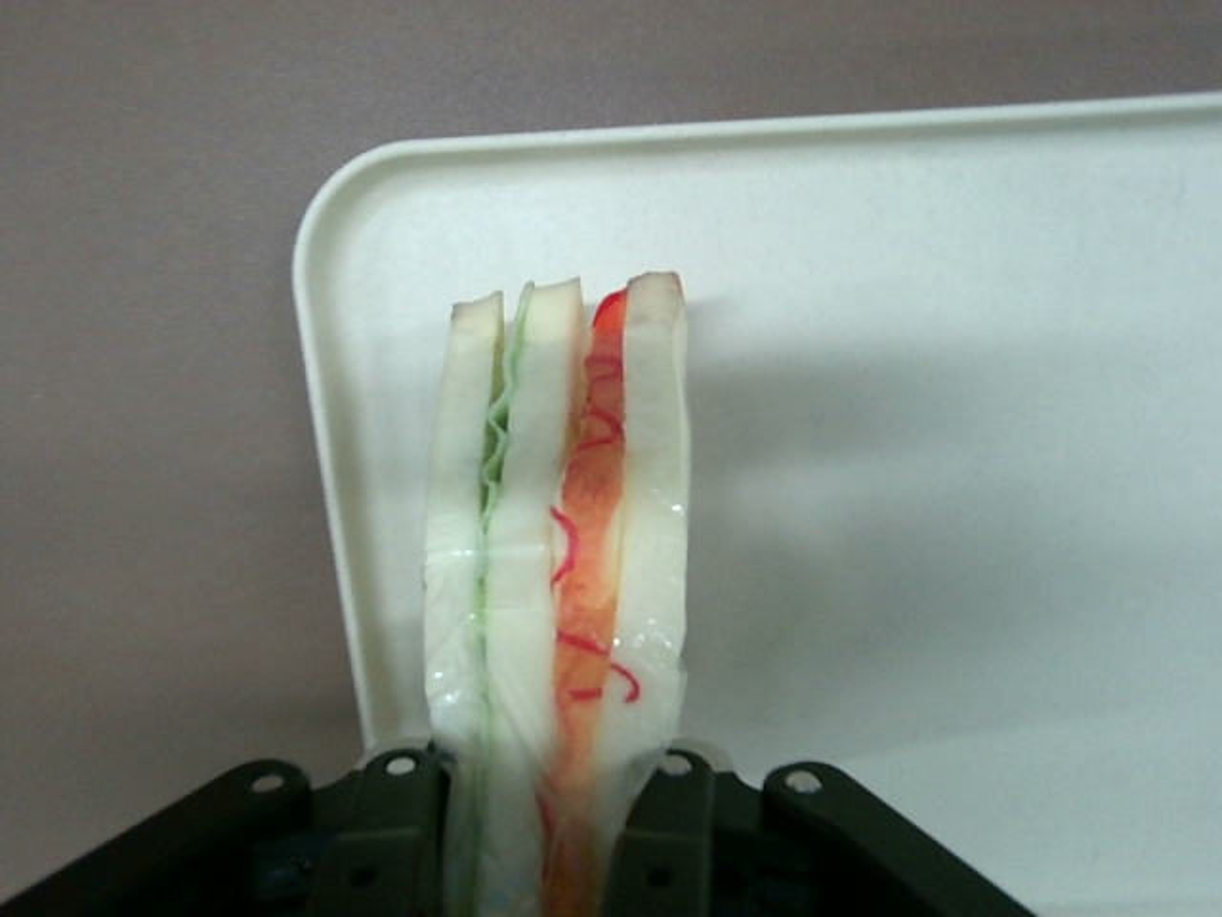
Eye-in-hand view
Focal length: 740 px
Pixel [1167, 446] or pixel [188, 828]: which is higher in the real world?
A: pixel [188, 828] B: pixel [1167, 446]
A
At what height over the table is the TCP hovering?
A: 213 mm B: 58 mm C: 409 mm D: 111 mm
B
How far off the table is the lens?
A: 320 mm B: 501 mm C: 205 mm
C
